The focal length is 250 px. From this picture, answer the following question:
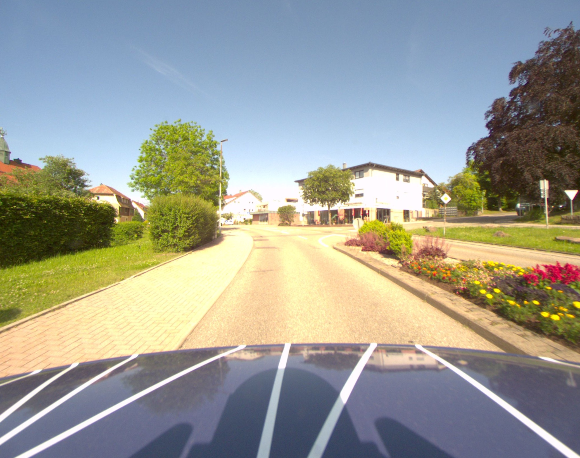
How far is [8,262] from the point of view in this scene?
7.43 meters

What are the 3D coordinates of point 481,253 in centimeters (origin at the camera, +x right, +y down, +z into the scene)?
(763, 97, 1029)

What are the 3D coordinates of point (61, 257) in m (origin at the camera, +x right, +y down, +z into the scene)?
(-8.56, 1.04, 9.52)

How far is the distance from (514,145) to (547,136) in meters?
2.07

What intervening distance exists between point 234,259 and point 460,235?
13230mm

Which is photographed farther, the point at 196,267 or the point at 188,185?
the point at 188,185

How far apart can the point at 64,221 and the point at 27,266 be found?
1.85 metres

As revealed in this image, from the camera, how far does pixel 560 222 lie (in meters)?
21.6

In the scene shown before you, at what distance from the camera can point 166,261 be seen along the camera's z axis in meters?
8.41

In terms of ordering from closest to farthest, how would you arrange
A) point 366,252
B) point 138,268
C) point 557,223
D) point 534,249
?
point 138,268 < point 366,252 < point 534,249 < point 557,223

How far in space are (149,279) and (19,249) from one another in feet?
16.4

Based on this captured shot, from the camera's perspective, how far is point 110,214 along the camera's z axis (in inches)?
462

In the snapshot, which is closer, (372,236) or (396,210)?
(372,236)

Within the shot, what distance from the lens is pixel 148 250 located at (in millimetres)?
10688

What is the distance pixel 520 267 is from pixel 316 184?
27564mm

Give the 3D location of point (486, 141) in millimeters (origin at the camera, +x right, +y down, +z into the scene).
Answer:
(19916, -8900, 25507)

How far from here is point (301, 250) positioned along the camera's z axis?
11502 mm

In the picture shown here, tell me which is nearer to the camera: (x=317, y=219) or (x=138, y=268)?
(x=138, y=268)

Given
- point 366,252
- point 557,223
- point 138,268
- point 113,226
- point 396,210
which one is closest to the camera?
point 138,268

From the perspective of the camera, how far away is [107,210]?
38.5ft

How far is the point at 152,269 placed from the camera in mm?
7007

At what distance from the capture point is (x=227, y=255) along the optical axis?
10.1 meters

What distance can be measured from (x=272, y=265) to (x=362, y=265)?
115 inches
